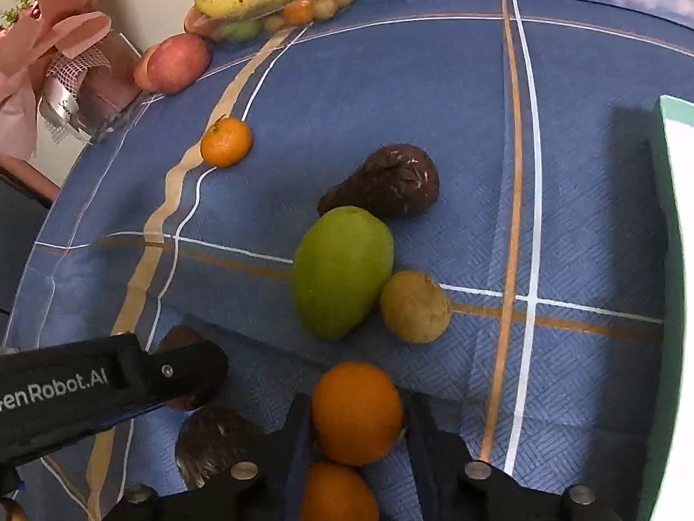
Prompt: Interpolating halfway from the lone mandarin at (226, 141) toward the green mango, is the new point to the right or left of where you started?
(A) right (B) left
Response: (A) right

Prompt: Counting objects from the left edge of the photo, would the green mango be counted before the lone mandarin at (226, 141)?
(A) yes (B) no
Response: (B) no

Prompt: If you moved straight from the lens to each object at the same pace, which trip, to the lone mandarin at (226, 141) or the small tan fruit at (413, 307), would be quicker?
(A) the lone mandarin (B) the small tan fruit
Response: (B) the small tan fruit

